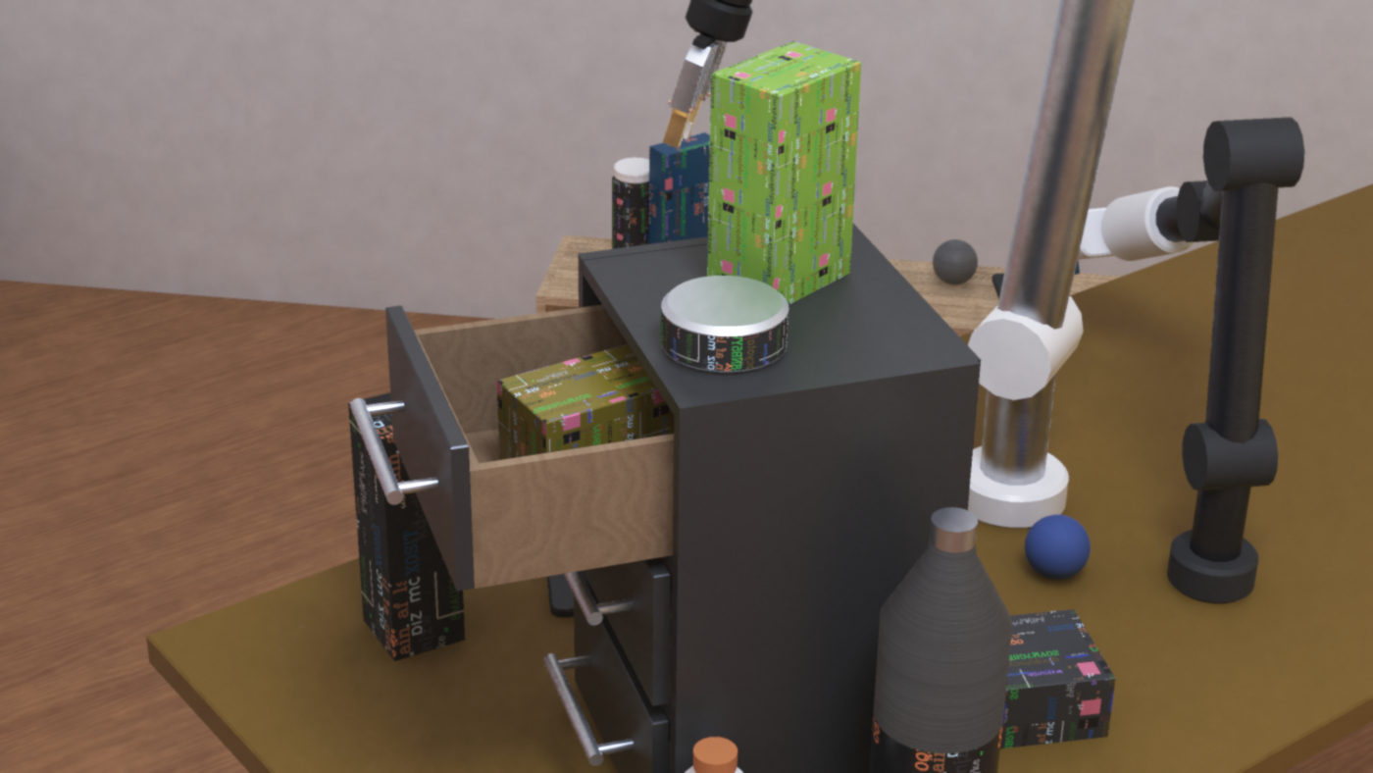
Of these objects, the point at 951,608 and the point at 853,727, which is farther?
the point at 853,727

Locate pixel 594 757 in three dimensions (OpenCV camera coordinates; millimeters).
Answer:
(-66, 268, 1596)

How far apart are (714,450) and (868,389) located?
11.0 centimetres

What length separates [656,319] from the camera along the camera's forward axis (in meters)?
1.521

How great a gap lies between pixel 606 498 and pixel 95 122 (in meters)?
3.084

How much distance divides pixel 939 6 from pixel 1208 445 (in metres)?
2.206

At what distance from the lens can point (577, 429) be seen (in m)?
1.502

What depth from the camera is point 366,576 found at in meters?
1.827

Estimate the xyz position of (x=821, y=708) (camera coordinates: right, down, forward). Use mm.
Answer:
(96, 229, 1568)

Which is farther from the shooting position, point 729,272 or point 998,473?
point 998,473

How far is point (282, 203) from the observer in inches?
169.29

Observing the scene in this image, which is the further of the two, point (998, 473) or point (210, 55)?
point (210, 55)

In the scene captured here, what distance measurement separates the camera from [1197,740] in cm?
173.6

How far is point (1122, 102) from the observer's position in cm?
395.7

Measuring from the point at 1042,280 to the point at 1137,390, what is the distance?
0.379 m

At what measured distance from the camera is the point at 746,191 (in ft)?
4.935

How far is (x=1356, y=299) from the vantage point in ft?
7.945
